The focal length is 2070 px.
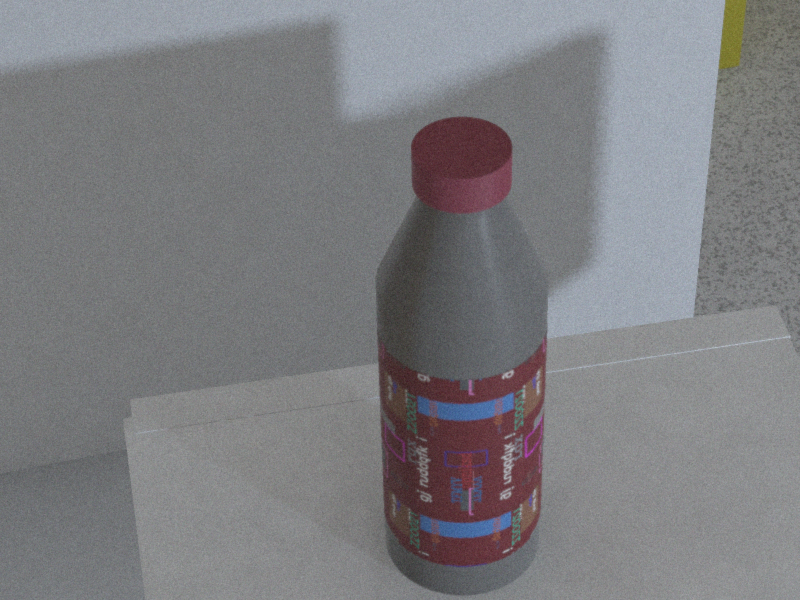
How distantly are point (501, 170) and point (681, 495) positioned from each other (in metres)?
0.186

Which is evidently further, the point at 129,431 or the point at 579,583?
the point at 129,431

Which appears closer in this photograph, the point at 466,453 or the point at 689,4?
the point at 466,453

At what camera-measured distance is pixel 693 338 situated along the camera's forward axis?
2.616 ft

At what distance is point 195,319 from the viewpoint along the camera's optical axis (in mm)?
1103

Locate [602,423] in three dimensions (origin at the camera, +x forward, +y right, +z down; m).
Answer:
(0.765, 0.075, 0.046)

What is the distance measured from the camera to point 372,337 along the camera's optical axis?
1.145 m

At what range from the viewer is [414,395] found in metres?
0.648

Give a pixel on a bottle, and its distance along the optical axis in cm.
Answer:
[462, 368], 63.4 cm

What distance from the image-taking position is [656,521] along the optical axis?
729 mm

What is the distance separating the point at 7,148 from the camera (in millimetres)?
1000

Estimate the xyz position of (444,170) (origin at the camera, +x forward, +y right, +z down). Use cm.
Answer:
(60.2, 1.3, -3.8)

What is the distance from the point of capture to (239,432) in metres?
0.766

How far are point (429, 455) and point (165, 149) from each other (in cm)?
40.3

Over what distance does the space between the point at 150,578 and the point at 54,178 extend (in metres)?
0.352

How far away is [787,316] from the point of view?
236.7cm

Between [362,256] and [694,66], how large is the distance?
20.1 cm

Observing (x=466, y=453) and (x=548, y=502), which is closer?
(x=466, y=453)
